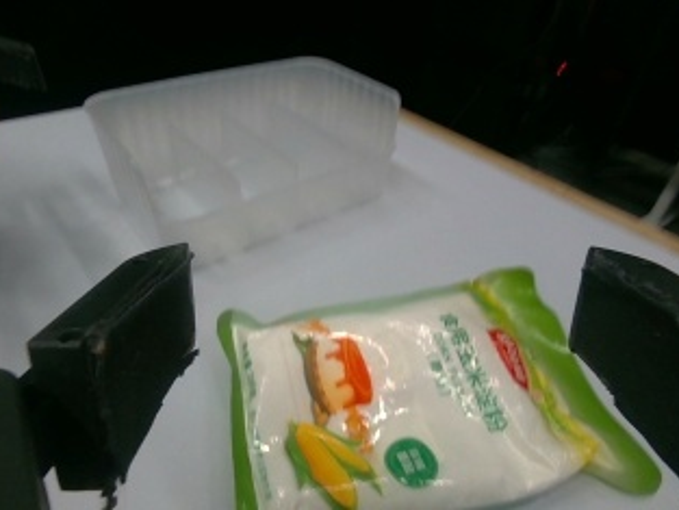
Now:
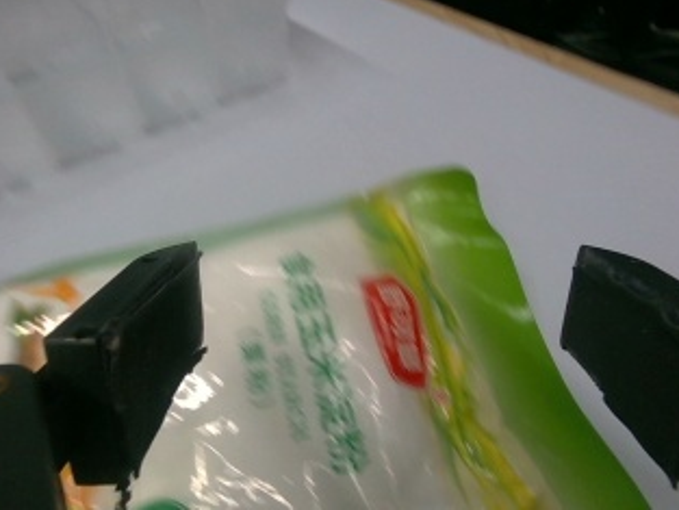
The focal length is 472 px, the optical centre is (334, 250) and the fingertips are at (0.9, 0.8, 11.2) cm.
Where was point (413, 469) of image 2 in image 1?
[531, 429]
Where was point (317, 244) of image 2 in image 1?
[456, 309]
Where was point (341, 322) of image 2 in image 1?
[480, 352]
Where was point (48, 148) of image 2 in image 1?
[245, 238]
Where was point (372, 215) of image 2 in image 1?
[478, 294]
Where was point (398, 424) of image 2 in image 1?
[519, 407]
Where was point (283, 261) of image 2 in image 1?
[443, 318]
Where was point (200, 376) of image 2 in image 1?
[410, 378]
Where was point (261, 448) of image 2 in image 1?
[449, 417]
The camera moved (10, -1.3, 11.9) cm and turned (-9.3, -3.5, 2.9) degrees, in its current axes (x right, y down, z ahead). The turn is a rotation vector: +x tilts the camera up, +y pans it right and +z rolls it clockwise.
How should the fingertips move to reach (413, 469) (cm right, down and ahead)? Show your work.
Same point in image 1: (531, 429)
Lens distortion: small
With the camera's turn undone = (531, 429) rotated by (9.3, 3.5, -2.9) degrees = (563, 339)
Parallax in x = 563 - 413 = 150 px
Pixels from centre = 563 - 334 = 229 px
Depth = (focal length × move right - pixels from centre × move ahead) / parallax = (472 × 10 - 229 × 11.9) / 150 = (4720 - 2725.1) / 150 = 1994.9 / 150 = 13.3 cm
Right of the camera = (x - centre x) × depth / focal length = (413 - 334) × 13.3 / 472 = 2.2 cm
Down from the camera = (y - centre y) × depth / focal length = (469 - 250) × 13.3 / 472 = 6.2 cm
From the fingertips = (right, down, depth) - fingertips = (2.2, 6.2, 13.3) - (0.9, 0.8, 11.2) = (1.3, 5.4, 2.1) cm
Between the fingers? no
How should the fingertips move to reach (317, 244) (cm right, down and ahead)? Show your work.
Same point in image 1: (456, 309)
Lens distortion: small
With the camera's turn undone = (456, 309) rotated by (9.3, 3.5, -2.9) degrees = (487, 225)
Parallax in x = 487 - 317 = 170 px
Pixels from centre = 487 - 334 = 153 px
Depth = (focal length × move right - pixels from centre × move ahead) / parallax = (472 × 10 - 153 × 11.9) / 170 = (4720 - 1820.7) / 170 = 2899.3 / 170 = 17.1 cm
Right of the camera = (x - centre x) × depth / focal length = (317 - 334) × 17.1 / 472 = -0.6 cm
Down from the camera = (y - centre y) × depth / focal length = (244 - 250) × 17.1 / 472 = -0.2 cm
From the fingertips = (right, down, depth) - fingertips = (-0.6, -0.2, 17.1) - (0.9, 0.8, 11.2) = (-1.5, -1.0, 5.9) cm
Between the fingers? no
